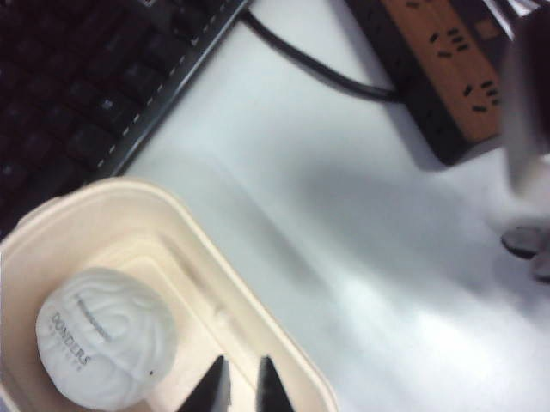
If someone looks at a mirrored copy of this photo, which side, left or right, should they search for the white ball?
right
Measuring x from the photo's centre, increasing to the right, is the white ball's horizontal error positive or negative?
negative
